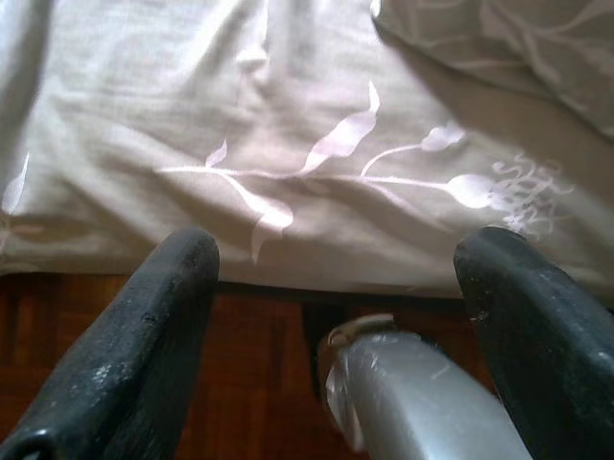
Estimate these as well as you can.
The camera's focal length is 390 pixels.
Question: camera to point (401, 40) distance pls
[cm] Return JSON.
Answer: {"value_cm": 22.1}

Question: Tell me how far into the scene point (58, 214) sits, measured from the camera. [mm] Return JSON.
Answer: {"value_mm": 237}

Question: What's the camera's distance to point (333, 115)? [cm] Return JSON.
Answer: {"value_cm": 22.0}

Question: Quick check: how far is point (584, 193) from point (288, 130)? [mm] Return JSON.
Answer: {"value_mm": 171}

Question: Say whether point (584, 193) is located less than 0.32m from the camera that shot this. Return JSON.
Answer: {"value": true}

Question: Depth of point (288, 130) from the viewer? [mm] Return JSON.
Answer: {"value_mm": 222}

